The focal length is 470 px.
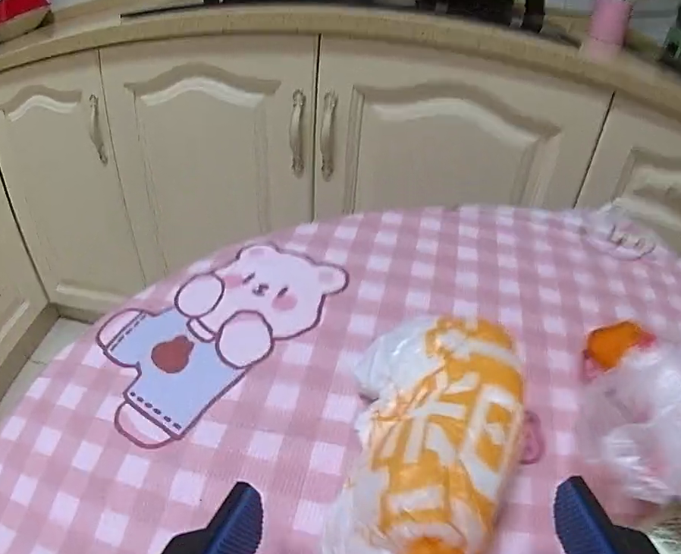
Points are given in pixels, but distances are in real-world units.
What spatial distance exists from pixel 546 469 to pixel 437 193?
0.58 meters

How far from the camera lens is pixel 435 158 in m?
0.67

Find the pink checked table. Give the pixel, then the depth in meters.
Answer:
(100, 465), 0.157 meters

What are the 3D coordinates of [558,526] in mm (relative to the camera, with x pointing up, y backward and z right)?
(-63, -98, 55)

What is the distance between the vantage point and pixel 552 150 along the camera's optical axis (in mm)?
603

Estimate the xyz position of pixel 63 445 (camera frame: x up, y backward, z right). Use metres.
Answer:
(-0.063, -0.163, -0.120)

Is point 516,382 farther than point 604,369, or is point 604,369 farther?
point 604,369

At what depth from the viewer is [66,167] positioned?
840 mm

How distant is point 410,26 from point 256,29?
0.22m

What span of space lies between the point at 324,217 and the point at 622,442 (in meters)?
0.68

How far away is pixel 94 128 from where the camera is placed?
30.28 inches

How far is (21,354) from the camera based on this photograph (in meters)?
1.06

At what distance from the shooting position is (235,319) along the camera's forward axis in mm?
222

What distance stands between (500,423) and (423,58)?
57.0 cm

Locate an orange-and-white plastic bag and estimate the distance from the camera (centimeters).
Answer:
(441, 465), 10.7 centimeters

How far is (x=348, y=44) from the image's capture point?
1.954ft

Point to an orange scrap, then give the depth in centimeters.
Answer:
(612, 344), 20.3 centimeters

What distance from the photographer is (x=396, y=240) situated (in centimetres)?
27.6

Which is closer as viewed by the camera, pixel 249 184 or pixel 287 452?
pixel 287 452

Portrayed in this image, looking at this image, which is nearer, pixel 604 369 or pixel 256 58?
pixel 604 369
